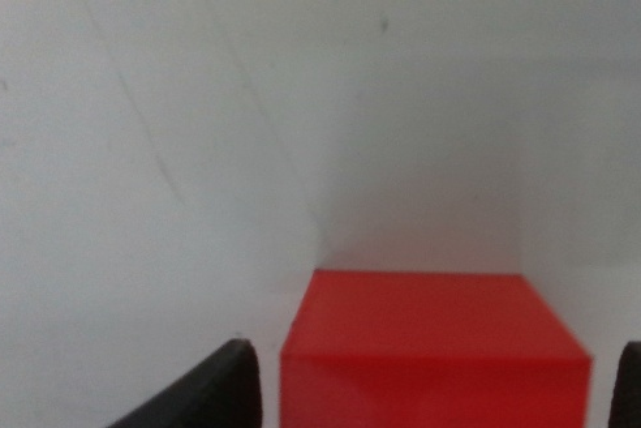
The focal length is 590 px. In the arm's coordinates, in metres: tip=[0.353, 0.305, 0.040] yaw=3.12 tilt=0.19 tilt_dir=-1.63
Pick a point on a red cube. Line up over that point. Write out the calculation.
Red cube: pixel (434, 367)
Going straight down, the gripper lands at: (434, 391)
Gap right in the picture ≈ -0.001 m
Gap up in the picture ≈ 0.013 m
Picture right, in the arm's axes = (cos(yaw), sin(yaw)) = (cos(3.12), sin(3.12)) = (-1.000, 0.022)
Picture up, in the arm's axes = (-sin(yaw), cos(yaw)) = (-0.022, -1.000)
Move = gap right × picture right + gap up × picture up = -0.001 × (-1.000, 0.022) + 0.013 × (-0.022, -1.000) = (0.001, -0.013) m
New position = tip + move = (0.353, 0.305) + (0.001, -0.013) = (0.354, 0.292) m
Distance to move = √(0.001² + (-0.013)²) = 0.013 m
Lined up before the move (within 0.02 m)? 0.013 < 0.02, so yes
